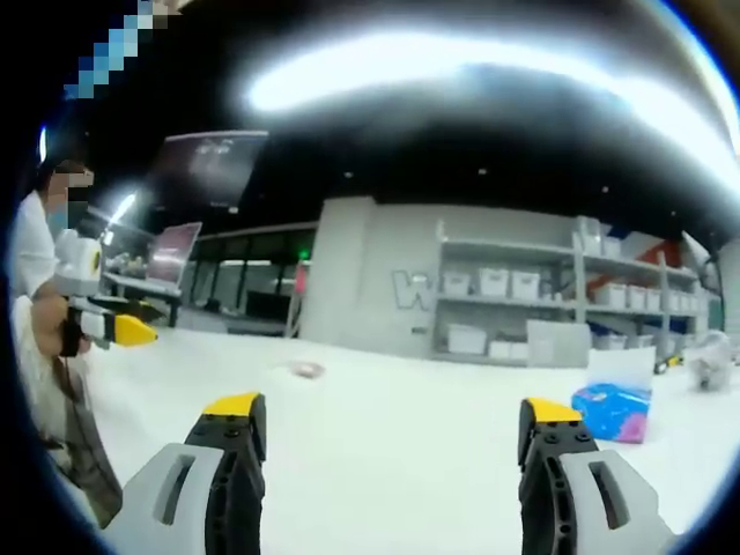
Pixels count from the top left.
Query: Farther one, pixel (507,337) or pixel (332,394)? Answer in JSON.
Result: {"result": "pixel (507,337)"}
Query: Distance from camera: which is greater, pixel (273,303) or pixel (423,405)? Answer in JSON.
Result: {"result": "pixel (273,303)"}
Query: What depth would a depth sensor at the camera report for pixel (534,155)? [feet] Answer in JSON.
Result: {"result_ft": 6.6}
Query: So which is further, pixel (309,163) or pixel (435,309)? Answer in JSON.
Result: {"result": "pixel (309,163)"}
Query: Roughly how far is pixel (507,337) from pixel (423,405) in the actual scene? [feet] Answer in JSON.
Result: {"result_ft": 8.4}
